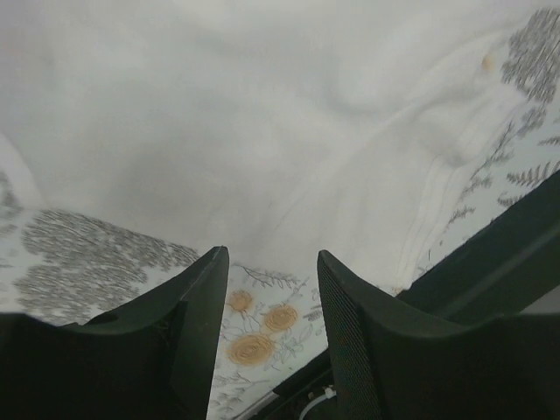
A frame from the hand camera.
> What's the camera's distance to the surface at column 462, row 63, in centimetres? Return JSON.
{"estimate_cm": 20.3}
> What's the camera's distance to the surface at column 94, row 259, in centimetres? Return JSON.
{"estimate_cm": 22.2}
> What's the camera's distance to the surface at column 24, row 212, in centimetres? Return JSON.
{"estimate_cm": 19.9}
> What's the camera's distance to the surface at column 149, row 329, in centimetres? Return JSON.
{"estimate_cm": 6.3}
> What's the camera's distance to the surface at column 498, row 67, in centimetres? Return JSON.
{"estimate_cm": 20.8}
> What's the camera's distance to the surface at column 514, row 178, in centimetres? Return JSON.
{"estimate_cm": 25.2}
